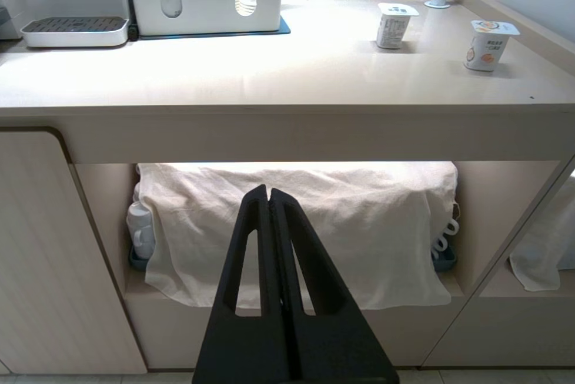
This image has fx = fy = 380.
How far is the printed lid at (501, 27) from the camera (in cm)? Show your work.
Real span ≈ 6.6 cm
Opposite edges: (473, 25), (517, 29)
Apparent span = √((517 - 473)² + (29 - 25)²) = 44 px
Depth = focal length · real span / apparent span = 380 · 6.6 / 44 = 57.0 cm
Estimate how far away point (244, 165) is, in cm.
91.0
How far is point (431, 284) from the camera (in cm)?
89.1
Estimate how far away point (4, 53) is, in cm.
69.5
